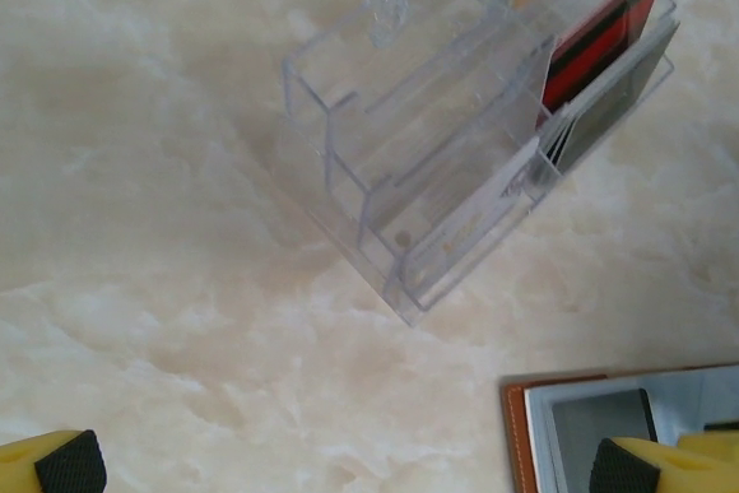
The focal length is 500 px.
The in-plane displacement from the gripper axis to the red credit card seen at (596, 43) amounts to 11 cm to the right and 7 cm up.
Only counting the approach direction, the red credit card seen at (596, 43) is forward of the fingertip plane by 18 cm.
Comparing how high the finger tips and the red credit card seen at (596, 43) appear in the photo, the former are lower.
